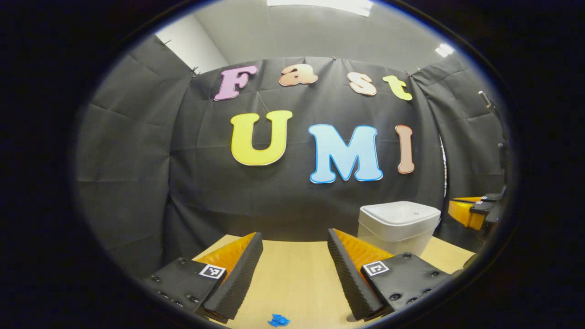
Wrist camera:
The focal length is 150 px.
camera range gap the spot at pixel 278,205 over the light wooden table seen at 293,274: 30.9 centimetres
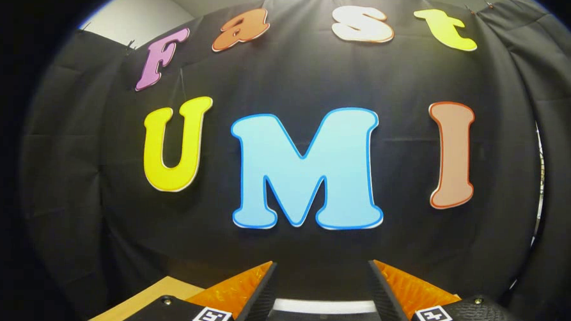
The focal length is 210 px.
camera range gap the spot at pixel 214,269 over the spot at pixel 424,46: 12.2 centimetres
